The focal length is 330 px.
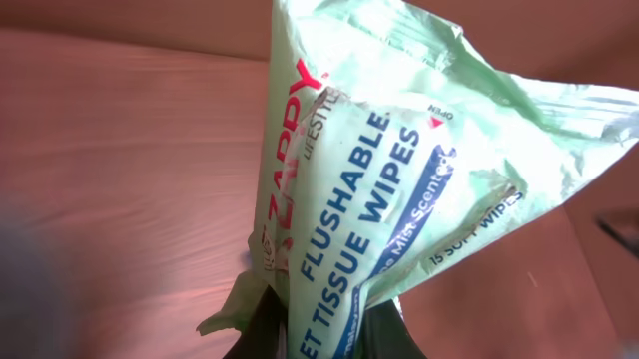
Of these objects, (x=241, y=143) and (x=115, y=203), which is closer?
(x=115, y=203)

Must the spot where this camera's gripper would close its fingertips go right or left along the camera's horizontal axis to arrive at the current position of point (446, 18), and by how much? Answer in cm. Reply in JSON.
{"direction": "right", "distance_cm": 23.9}

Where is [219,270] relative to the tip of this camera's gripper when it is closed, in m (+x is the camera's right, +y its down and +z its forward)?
(-0.141, 0.092, 0.357)

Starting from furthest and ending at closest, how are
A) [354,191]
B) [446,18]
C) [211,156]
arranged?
[446,18] > [211,156] > [354,191]

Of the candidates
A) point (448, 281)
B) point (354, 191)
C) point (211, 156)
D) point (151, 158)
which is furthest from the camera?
point (448, 281)

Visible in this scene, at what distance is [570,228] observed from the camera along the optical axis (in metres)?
0.985

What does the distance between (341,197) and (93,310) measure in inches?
17.24

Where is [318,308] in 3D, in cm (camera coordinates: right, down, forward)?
(-0.1, 2.5, 6.3)

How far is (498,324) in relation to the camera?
2.276 ft

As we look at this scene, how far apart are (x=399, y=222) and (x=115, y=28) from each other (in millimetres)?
570

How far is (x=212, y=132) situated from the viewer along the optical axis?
1.674 ft

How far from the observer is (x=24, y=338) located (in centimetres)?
33.9

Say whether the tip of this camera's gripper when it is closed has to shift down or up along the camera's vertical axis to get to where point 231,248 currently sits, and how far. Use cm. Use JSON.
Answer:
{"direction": "down", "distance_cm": 6.5}

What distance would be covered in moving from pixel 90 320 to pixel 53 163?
0.648ft

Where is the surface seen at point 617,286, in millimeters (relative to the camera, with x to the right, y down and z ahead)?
(865, 310, 937)

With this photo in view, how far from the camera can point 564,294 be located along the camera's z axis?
0.854 m

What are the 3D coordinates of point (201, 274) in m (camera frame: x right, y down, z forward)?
(-0.163, 0.128, 0.440)

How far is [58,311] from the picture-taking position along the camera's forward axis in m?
0.359

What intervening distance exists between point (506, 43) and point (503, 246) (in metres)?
0.483

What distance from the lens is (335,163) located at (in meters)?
0.061

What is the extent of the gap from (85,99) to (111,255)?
21.7 centimetres

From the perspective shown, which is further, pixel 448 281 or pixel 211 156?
pixel 448 281

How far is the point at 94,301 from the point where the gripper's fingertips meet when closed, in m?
0.401

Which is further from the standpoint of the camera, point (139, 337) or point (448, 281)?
point (448, 281)

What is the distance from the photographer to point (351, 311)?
0.062m

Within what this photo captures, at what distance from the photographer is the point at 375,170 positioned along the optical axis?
6.0cm

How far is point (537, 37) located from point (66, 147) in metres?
0.953
